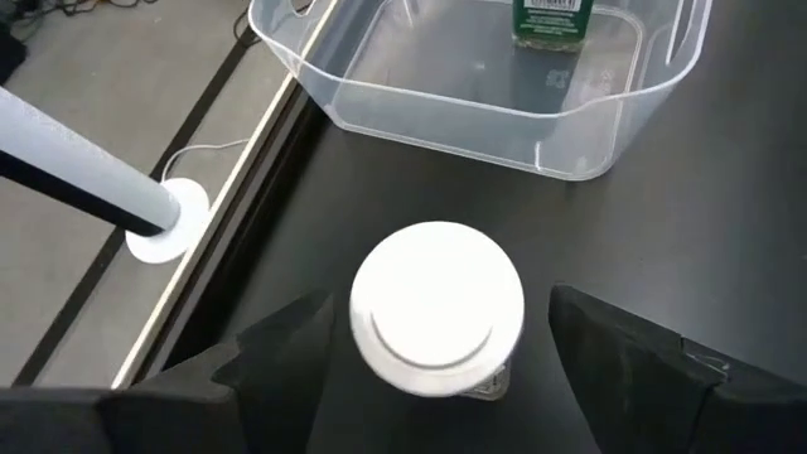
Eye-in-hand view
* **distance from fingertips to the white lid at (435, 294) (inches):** 0.3
